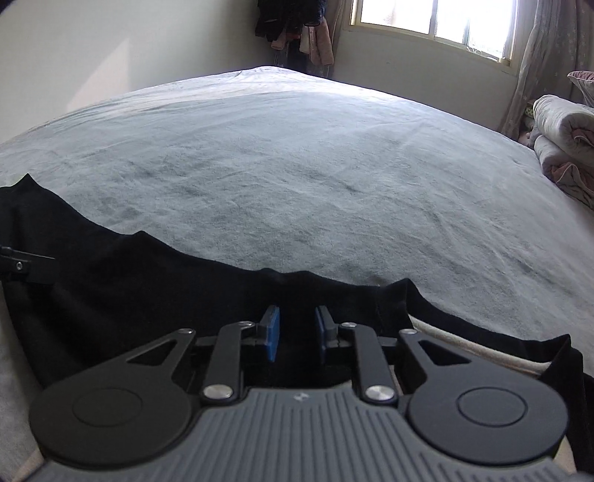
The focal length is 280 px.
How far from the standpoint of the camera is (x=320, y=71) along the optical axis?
80.56 inches

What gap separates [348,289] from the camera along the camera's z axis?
17.2cm

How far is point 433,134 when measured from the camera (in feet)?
1.86

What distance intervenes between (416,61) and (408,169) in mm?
2071

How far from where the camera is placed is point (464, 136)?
0.65 meters

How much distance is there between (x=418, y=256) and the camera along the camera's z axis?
0.22 metres

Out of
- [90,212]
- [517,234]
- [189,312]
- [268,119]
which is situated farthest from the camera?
[268,119]

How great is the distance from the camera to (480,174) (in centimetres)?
40.8

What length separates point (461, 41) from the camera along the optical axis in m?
1.49

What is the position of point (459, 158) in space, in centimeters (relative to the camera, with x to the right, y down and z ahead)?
(31.3, -17.2, 45.6)

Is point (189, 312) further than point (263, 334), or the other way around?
point (189, 312)

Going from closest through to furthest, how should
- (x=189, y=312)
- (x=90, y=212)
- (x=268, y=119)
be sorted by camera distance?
(x=189, y=312) → (x=90, y=212) → (x=268, y=119)

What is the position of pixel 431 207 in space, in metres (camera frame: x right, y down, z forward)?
(0.148, -0.044, 0.283)

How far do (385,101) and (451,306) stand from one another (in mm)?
931

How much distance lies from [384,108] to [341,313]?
78.7 centimetres

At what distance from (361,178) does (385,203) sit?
57 millimetres

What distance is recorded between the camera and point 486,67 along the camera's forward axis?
1417 mm

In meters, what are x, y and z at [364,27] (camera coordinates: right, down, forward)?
(0.557, -1.846, 1.745)

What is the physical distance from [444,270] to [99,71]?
1.77m

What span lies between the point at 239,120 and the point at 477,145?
1.982 ft

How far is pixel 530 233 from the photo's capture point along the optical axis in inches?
10.70

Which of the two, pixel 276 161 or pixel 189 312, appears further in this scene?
pixel 276 161

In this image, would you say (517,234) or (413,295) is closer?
(413,295)
